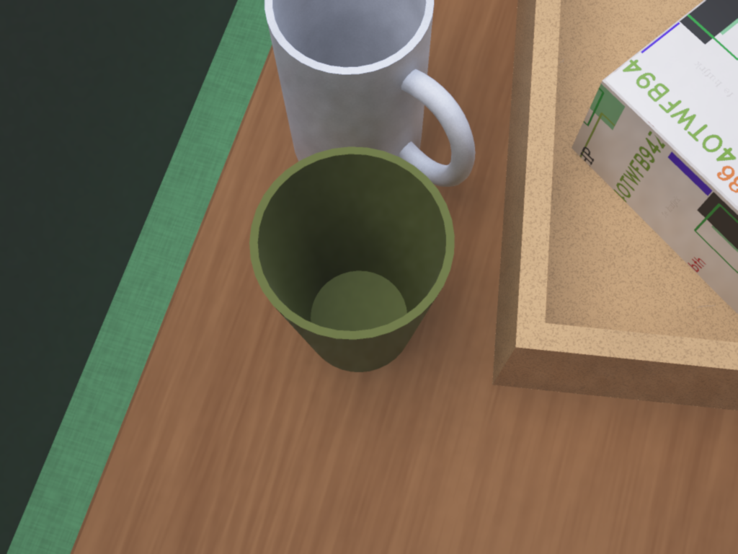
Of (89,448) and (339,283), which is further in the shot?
(89,448)

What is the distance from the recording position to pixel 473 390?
0.407 metres

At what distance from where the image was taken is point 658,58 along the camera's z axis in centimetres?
38.1

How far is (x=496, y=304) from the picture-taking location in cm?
42.0

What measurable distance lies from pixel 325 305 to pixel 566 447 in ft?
0.424

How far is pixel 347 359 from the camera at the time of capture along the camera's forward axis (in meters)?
0.364

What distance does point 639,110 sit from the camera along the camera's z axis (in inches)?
14.71

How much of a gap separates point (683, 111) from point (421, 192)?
0.423 feet

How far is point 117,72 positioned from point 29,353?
0.330 metres

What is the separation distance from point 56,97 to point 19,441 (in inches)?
15.93

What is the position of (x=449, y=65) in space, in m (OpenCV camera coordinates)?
(0.042, -0.111, 0.461)

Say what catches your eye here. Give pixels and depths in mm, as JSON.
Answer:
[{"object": "cup", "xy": [352, 252], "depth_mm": 403}]

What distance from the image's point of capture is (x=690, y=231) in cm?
40.0

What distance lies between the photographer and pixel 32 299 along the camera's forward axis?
37.27 inches

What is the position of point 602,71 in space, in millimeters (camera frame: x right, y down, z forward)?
(121, -107, 455)

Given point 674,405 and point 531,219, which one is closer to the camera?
point 531,219

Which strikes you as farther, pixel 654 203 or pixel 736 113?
pixel 654 203

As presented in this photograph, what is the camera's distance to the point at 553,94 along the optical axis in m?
0.370
